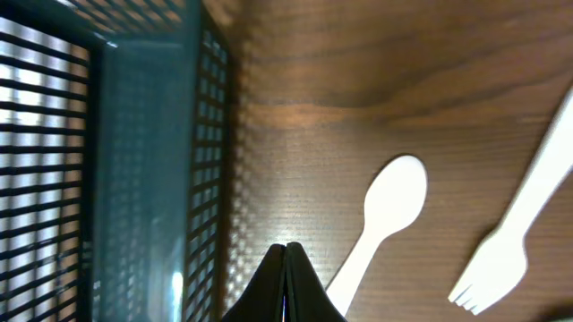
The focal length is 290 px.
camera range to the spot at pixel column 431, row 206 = 18.7 centimeters
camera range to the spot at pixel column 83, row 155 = 21.0 centimeters
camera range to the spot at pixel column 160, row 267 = 21.8 centimeters
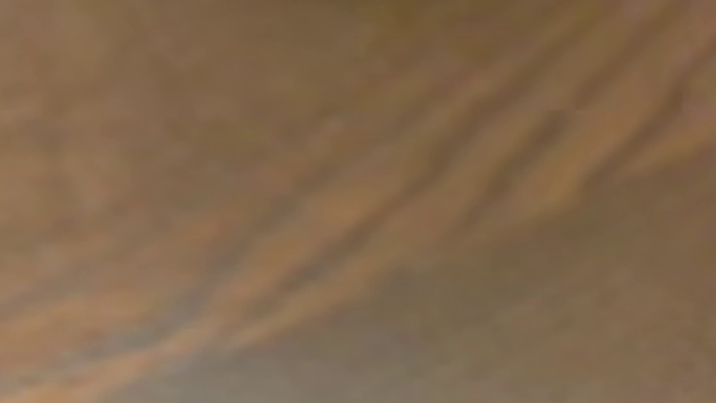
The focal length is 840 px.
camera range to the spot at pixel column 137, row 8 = 31.5 centimeters
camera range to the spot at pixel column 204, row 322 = 30.5 centimeters
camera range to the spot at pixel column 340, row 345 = 30.8 centimeters
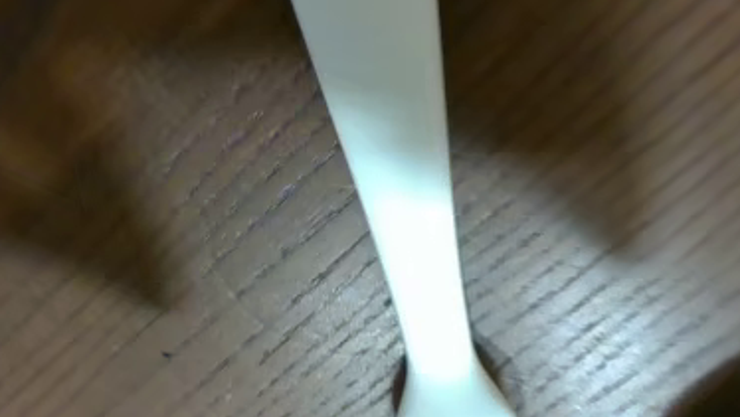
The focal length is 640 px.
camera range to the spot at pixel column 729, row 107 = 10.1 centimeters
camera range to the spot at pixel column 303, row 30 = 9.6 centimeters
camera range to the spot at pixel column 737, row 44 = 9.7 centimeters
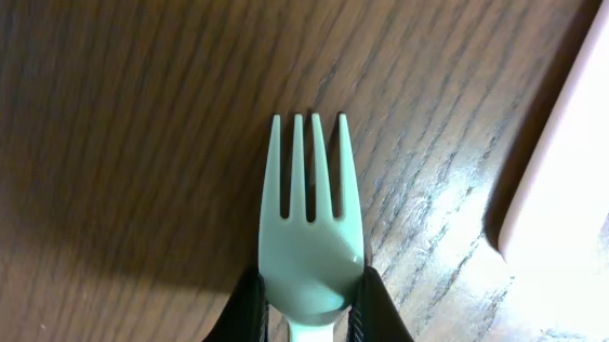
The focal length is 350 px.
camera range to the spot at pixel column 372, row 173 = 8.8 centimeters
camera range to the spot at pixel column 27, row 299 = 10.2 centimeters
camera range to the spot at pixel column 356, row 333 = 8.3 centimeters
